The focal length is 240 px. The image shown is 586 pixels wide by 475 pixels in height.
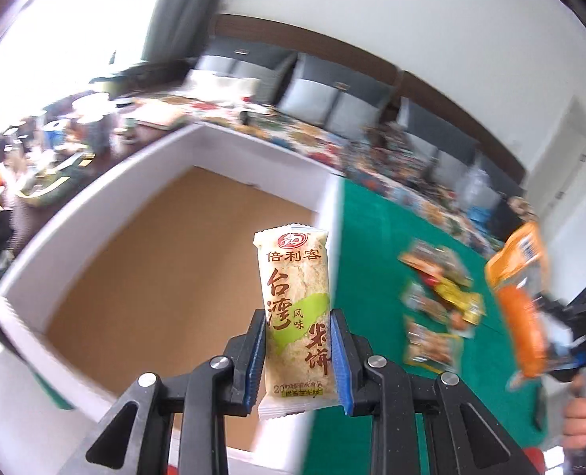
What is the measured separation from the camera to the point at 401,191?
3.378 feet

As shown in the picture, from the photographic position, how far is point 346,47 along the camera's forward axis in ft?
3.738

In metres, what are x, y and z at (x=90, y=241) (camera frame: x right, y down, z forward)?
(-0.272, -0.001, 0.247)

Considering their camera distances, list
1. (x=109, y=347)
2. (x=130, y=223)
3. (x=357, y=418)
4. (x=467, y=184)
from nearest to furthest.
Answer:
(x=109, y=347), (x=357, y=418), (x=130, y=223), (x=467, y=184)

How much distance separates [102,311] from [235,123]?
3.044 feet

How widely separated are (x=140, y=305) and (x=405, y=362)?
0.386 meters

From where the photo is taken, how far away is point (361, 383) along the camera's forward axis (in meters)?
0.067

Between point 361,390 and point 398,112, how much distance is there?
5.180 feet

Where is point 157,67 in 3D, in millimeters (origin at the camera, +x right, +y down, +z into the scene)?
(-843, -1077, 1073)

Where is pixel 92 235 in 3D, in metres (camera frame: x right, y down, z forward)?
(-0.270, -0.008, 0.248)

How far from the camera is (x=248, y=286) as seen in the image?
0.328 metres

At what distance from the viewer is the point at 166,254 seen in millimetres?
315

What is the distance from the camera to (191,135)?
420mm

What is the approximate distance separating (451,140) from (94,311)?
1716mm

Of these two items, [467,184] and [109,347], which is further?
[467,184]

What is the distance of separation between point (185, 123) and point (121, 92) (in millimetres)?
647

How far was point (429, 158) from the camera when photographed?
1242 millimetres

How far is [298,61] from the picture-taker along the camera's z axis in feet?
3.891

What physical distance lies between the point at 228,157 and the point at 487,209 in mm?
1620

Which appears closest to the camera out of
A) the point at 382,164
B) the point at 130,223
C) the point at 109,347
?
the point at 109,347

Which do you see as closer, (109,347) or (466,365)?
(109,347)

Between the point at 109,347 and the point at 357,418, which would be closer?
the point at 109,347

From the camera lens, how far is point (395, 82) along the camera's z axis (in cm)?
119.0
